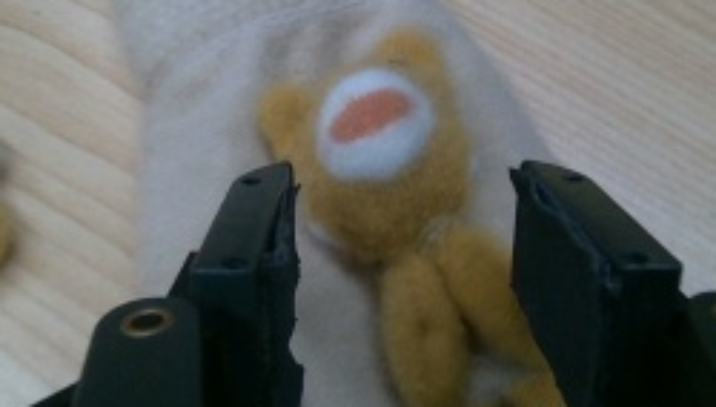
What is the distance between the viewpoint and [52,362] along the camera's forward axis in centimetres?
12.9

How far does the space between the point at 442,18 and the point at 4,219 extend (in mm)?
109

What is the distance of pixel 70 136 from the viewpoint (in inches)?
5.80

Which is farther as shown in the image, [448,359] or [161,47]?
[161,47]

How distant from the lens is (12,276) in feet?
0.444

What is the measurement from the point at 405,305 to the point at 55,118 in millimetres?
96

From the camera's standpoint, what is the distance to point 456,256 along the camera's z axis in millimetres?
112

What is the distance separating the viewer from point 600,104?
0.497 ft

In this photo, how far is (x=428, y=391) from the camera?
117 mm

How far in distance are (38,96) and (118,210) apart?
0.039 m

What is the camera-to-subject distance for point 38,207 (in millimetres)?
141

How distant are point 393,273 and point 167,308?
0.061 metres

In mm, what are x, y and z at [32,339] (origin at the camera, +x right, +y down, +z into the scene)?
(-68, 28, 131)

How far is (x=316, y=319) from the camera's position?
0.115 meters

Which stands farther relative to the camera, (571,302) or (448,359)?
(448,359)

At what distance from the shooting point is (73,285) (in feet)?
0.442

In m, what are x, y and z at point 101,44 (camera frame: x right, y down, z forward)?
(-0.066, -0.041, 0.157)

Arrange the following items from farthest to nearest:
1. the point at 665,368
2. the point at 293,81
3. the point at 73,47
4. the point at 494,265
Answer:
the point at 73,47 → the point at 293,81 → the point at 494,265 → the point at 665,368

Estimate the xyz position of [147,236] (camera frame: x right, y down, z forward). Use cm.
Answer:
(-4.5, 0.7, 13.5)

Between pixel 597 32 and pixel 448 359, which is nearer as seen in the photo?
pixel 448 359

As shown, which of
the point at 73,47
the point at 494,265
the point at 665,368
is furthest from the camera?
the point at 73,47
